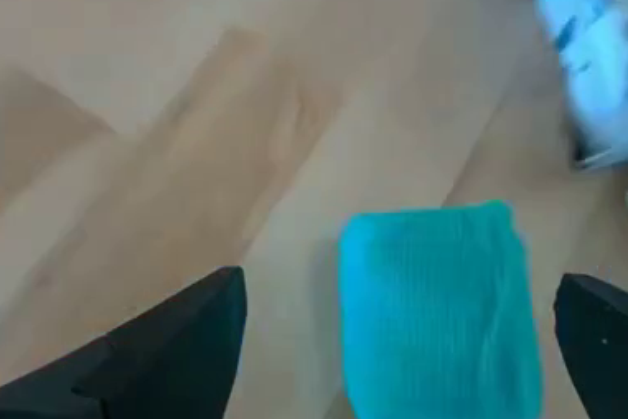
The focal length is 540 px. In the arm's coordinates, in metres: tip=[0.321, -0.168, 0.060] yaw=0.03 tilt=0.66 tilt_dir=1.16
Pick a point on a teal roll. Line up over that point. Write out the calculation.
Teal roll: pixel (439, 320)
Spot straight below the gripper: (378, 295)
Gap right in the image ~ 0.013 m
Gap up in the image ~ -0.005 m
Image right, in the arm's axes = (cos(yaw), sin(yaw)) = (cos(0.03), sin(0.03)) = (1.000, 0.030)
Image up, in the arm's axes = (-sin(yaw), cos(yaw)) = (-0.030, 1.000)
Move = gap right * image right + gap up * image up = 0.013 * (1.000, 0.030) + (-0.005) * (-0.030, 1.000) = (0.013, -0.005) m
Goal = tip + move = (0.321, -0.168) + (0.013, -0.005) = (0.334, -0.173) m
Distance to move = sqrt(0.013**2 + (-0.005)**2) = 0.014 m
Lined up before moving (within 0.02 m)? 0.014 < 0.02, so yes
